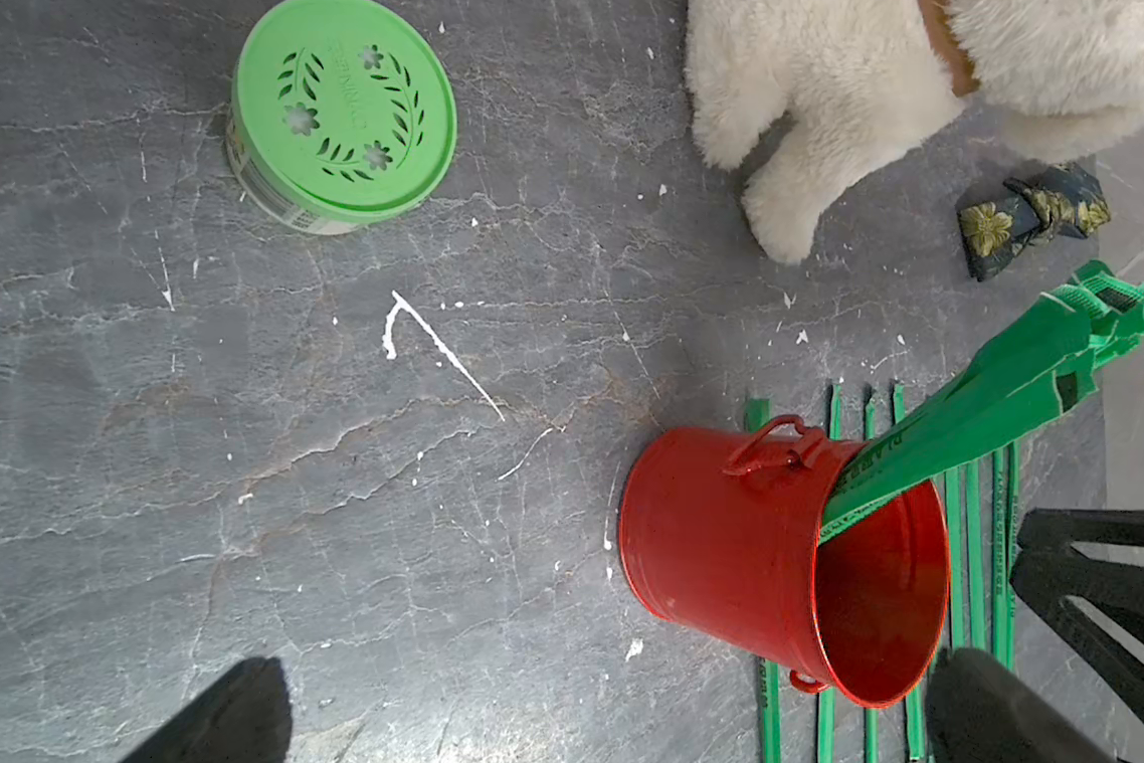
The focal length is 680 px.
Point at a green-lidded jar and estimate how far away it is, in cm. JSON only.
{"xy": [343, 114], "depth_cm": 21.1}
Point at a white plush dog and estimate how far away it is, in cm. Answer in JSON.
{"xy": [797, 33], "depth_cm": 32.0}
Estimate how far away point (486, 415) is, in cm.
28.7
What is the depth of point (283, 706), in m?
0.098
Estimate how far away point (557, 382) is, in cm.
30.9
